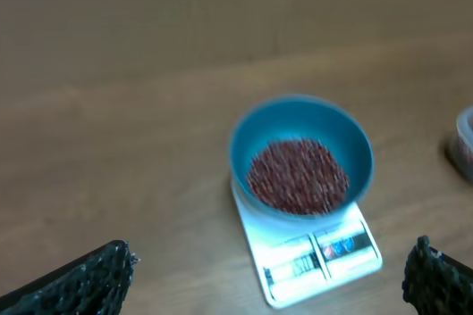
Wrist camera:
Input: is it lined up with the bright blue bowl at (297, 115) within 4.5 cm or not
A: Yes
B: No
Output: B
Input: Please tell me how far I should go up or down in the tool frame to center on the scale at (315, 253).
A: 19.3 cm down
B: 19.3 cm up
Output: A
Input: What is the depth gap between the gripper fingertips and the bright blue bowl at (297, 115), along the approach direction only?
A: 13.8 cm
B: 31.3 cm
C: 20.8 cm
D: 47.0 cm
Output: B
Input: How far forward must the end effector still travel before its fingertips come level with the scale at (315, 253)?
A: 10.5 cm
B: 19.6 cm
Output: B
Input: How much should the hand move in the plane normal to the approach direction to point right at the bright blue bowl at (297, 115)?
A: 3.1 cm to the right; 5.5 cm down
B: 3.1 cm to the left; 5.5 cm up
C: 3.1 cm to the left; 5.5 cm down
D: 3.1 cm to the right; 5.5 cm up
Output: A
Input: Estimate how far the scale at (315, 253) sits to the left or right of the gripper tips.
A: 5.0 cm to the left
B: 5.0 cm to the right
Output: B
